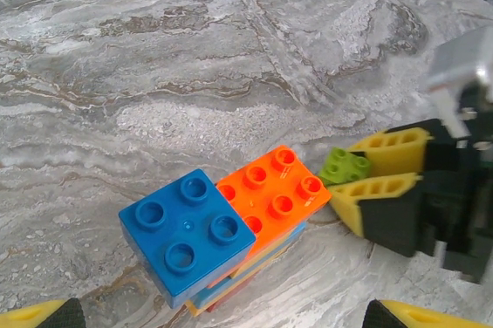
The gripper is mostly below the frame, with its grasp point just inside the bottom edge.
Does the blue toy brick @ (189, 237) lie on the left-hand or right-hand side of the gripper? left
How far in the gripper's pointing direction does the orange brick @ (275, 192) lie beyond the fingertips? 5.7 centimetres
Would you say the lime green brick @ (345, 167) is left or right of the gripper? right
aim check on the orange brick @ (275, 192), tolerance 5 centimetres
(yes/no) yes
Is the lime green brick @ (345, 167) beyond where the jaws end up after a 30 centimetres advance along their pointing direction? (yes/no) no
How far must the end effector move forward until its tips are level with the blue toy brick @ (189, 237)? 1.8 centimetres
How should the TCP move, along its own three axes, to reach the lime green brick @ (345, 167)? right 9.1 centimetres, then down 2.2 centimetres, then forward 16.8 centimetres
